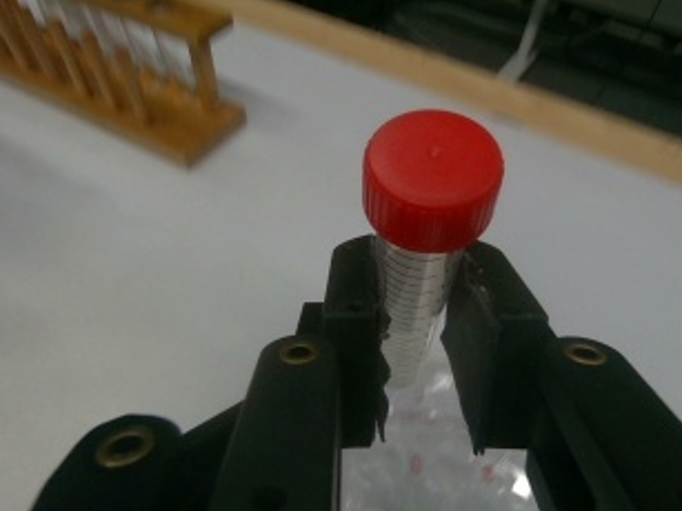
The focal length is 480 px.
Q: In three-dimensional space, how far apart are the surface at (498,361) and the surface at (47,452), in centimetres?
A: 22.9 cm
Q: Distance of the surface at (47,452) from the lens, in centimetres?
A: 22.4 cm
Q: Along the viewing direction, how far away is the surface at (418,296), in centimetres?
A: 7.7 cm
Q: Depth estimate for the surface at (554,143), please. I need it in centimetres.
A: 38.3 cm
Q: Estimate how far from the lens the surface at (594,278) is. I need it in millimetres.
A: 297 mm
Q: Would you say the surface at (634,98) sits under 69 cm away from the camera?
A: No
